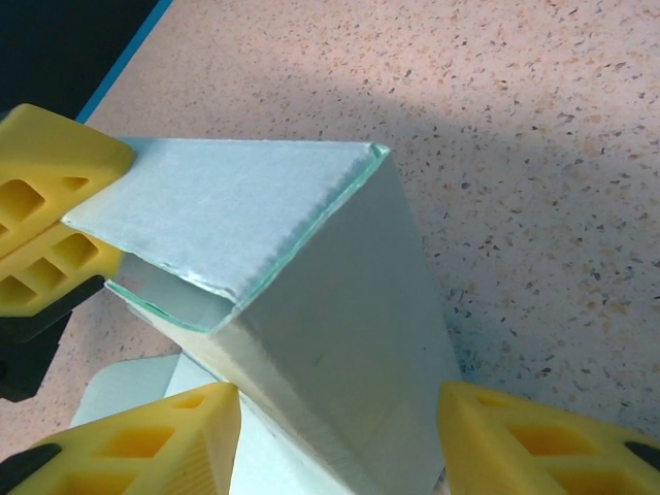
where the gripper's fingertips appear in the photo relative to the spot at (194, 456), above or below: Above.
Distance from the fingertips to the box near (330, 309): 0.032 m.
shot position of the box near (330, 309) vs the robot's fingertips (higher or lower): Higher.
